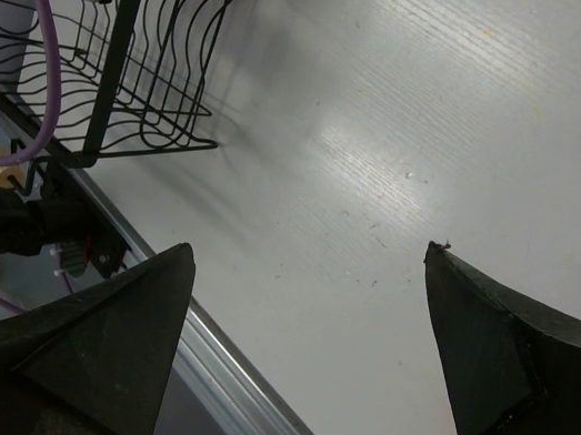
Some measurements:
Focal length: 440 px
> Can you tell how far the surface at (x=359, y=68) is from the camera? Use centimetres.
36.9
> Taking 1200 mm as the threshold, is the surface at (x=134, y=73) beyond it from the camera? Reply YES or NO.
NO
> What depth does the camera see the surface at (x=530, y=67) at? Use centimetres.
29.2
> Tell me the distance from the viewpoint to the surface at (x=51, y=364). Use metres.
0.077
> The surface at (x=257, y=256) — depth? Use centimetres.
47.0
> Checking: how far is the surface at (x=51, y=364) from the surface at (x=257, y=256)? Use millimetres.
393
